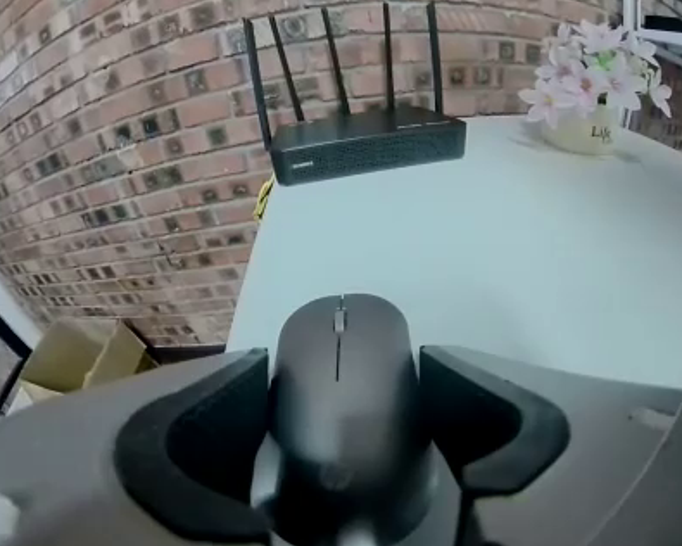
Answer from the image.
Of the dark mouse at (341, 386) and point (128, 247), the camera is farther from point (128, 247).
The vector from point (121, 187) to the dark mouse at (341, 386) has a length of 714 mm.
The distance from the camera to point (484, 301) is 143 mm.
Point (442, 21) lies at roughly 337 mm from the camera.
